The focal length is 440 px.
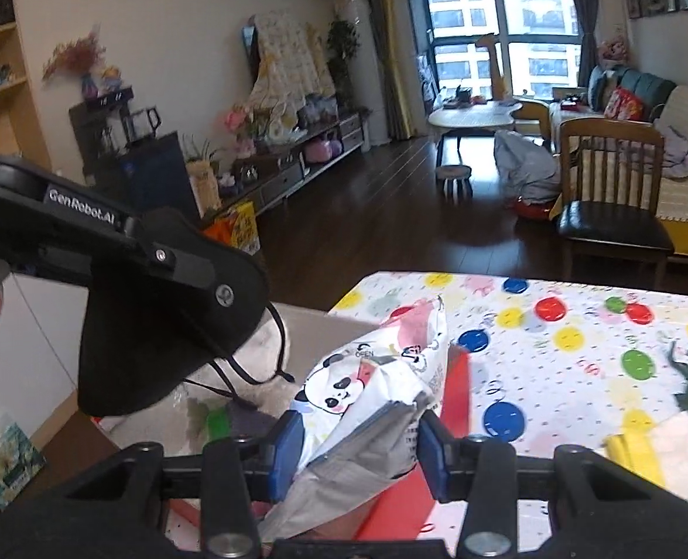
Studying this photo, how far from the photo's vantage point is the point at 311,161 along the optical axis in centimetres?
361.5

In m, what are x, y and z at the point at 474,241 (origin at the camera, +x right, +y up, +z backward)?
(0.701, 0.213, -2.289)

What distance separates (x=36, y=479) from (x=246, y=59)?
3.084 metres

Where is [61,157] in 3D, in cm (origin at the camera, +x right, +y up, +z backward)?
(-143.2, 65.3, -182.9)

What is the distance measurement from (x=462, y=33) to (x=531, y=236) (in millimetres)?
3150

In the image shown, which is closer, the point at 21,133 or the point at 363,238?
the point at 21,133

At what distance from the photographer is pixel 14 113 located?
4.900 feet

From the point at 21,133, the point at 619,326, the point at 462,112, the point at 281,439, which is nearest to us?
the point at 281,439

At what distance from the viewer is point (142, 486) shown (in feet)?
0.245

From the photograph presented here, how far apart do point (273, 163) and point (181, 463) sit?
10.096 ft

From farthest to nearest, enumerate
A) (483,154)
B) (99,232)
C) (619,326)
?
(483,154) → (619,326) → (99,232)

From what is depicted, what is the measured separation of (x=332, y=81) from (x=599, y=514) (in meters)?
4.339

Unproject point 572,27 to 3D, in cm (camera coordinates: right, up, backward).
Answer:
(234.5, 272.7, -357.9)

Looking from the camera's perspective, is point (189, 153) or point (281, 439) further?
point (189, 153)

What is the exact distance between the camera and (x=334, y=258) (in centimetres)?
242.0

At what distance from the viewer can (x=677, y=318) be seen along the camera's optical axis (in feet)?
1.440

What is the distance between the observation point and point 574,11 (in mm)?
3471

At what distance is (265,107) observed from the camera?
3.157 m

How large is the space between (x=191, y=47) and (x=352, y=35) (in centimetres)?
199.3

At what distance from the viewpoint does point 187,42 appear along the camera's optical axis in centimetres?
248.8

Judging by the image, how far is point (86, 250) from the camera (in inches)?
6.92

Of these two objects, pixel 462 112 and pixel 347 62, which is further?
pixel 347 62

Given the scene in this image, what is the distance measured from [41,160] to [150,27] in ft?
3.941
